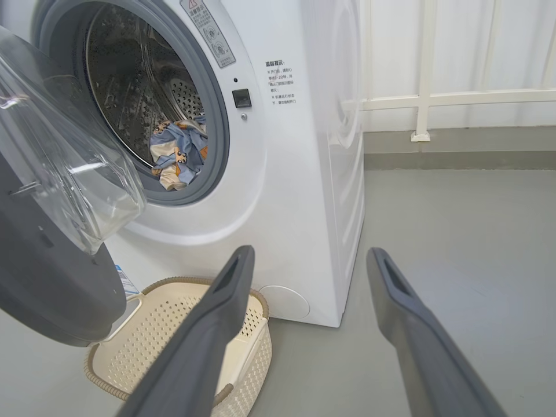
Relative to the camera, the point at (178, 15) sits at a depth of 32.3cm.
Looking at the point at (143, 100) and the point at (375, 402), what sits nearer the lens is the point at (375, 402).
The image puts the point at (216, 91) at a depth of 35.8cm.
